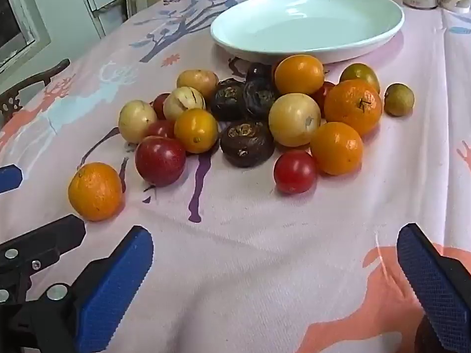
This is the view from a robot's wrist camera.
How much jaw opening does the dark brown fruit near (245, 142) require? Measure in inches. 1.5
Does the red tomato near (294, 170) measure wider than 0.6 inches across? yes
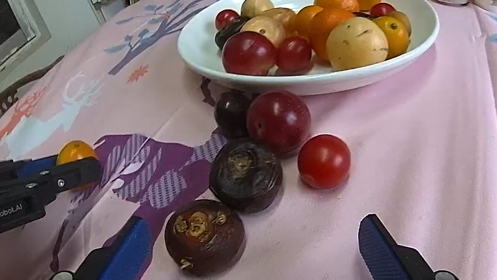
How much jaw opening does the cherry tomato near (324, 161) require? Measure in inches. 1.1
